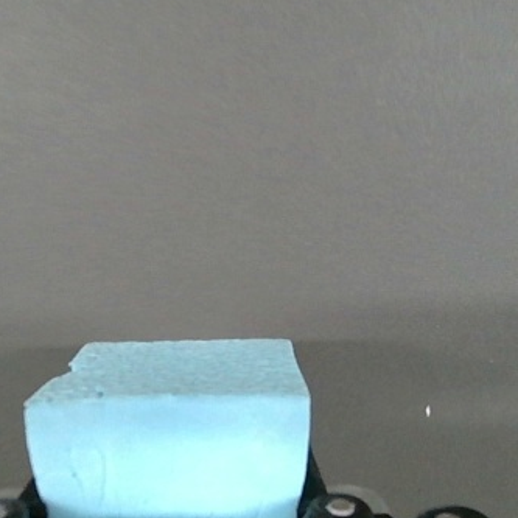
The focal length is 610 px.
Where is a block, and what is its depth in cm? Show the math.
Pixel: (168, 447)
Edge pixels: (36, 480), (302, 480)
Span in the image = 302 − 36 = 266 px
Actual span ≈ 5.3 cm
Distance from the camera = focal length × actual span ÷ span in the image = 610 × 5.3 ÷ 266 = 12.2 cm
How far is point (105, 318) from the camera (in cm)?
23.2
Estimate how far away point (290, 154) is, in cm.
22.4
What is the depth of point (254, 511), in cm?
12.0
